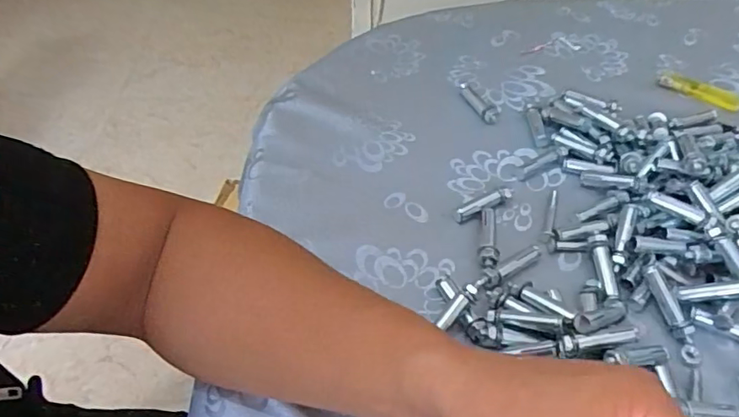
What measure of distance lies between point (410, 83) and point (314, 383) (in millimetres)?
349

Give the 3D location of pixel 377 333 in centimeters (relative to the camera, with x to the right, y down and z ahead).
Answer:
(0.4, 6.4, 27.7)

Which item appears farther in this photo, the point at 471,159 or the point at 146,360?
the point at 146,360

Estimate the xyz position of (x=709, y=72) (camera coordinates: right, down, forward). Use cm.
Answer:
(35.2, -14.1, 56.0)

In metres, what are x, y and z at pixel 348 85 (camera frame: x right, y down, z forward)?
(-0.021, -0.124, 0.546)

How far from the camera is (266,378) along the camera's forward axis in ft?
1.00

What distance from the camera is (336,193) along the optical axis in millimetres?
456

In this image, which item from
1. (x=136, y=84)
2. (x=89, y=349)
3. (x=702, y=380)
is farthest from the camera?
(x=136, y=84)

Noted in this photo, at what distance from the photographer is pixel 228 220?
13.37 inches

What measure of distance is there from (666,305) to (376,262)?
0.667 ft

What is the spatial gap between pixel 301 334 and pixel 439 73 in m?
0.36

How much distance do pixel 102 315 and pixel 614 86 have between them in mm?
503

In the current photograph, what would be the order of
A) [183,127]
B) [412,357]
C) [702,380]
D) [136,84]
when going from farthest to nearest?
[136,84]
[183,127]
[702,380]
[412,357]

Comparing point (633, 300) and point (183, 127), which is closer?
point (633, 300)

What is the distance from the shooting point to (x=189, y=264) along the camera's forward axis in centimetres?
30.1

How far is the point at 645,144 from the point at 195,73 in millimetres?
1629

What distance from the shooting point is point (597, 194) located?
44.4cm

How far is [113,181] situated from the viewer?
0.34m

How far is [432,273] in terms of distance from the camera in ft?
1.30

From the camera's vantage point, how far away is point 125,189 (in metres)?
0.33

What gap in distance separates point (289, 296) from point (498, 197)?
214 mm

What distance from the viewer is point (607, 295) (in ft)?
1.24

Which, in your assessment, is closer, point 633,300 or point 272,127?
point 633,300
